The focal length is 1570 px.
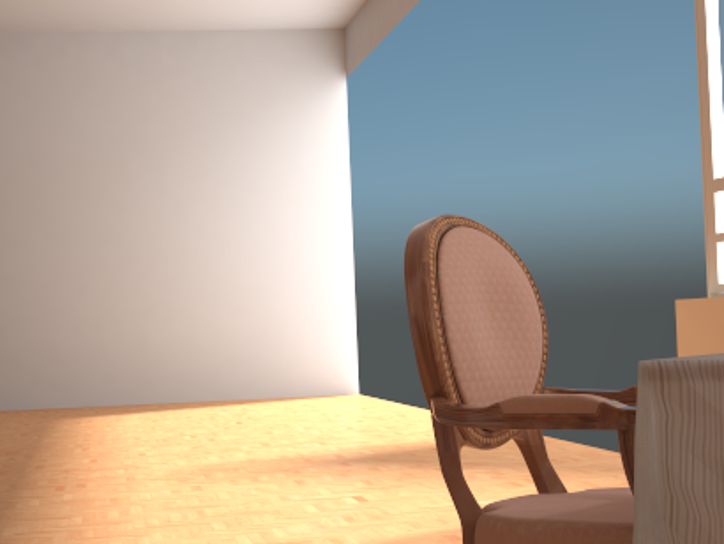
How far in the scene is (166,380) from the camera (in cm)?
1669

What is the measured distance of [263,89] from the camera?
1698 cm

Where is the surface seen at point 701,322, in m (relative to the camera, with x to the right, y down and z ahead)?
(1.42, 0.21, 6.61)

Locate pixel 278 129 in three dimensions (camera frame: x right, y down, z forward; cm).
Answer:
(-91, -154, 1698)

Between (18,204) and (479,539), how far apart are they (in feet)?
47.7

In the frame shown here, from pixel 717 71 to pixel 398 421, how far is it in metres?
5.76

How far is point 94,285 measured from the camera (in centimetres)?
1660

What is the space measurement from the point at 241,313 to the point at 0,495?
372 inches

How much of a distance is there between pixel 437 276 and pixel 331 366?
14.3 m

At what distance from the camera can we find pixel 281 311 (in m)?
16.9

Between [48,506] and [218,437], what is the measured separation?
13.5ft

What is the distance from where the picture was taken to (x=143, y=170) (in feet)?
54.9

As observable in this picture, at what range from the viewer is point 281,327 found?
1690 centimetres

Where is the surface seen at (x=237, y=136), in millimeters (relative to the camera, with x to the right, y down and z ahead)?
(-1349, -1459, 16915)

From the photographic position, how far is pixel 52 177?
652 inches

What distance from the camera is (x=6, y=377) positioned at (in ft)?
53.8

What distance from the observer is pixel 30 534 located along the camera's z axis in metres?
5.91
